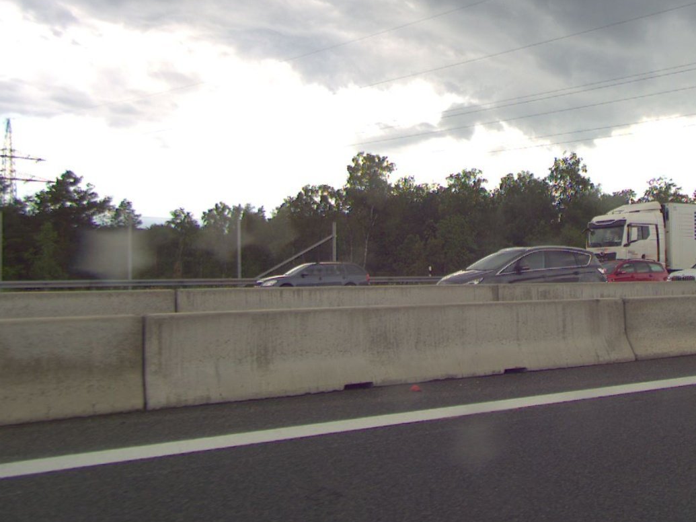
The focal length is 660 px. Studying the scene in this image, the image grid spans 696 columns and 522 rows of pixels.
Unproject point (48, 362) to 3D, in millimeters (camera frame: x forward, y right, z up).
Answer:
(5953, -2470, -810)

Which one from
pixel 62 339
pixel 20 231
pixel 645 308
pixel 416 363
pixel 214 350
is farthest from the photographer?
pixel 20 231

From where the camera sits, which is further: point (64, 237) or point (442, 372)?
point (64, 237)

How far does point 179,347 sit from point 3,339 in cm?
136

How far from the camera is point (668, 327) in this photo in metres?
8.88

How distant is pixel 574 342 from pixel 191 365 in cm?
463

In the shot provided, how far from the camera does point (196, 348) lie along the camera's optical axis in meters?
6.40

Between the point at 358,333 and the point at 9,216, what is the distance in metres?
63.7

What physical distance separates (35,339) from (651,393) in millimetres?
5819

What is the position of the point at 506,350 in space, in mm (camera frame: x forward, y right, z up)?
(7709, 1894, -1016)

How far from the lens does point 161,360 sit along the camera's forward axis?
6.30m

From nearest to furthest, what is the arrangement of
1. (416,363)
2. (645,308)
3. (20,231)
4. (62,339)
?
(62,339)
(416,363)
(645,308)
(20,231)

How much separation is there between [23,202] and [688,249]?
57171mm

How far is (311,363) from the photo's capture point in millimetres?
6836

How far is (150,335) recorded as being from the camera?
6268 millimetres

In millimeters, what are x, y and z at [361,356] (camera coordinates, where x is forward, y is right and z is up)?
(7031, 165, -957)

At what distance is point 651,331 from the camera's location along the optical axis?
28.7ft

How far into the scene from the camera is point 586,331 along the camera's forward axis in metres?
8.29

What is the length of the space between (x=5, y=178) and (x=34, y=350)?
6286 centimetres

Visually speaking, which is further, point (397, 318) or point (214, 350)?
point (397, 318)

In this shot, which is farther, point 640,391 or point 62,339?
point 640,391

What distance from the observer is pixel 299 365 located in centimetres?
675

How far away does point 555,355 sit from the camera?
789cm
